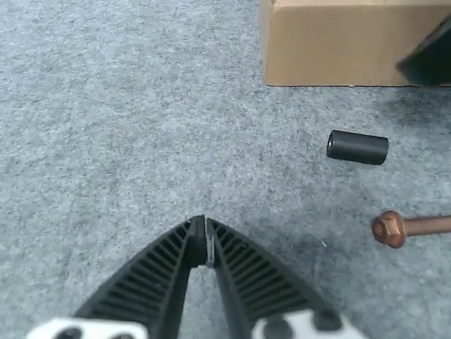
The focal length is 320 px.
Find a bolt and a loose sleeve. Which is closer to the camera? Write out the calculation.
Bolt: pixel (408, 228), depth ≈ 17.7 cm
Loose sleeve: pixel (357, 147), depth ≈ 20.3 cm
Comparison: 17.7 < 20.3
Closer to the camera: bolt
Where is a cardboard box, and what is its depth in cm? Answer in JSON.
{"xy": [331, 49], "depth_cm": 22.5}
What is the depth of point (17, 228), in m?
0.197
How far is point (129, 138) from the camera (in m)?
0.230
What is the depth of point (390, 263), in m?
0.179
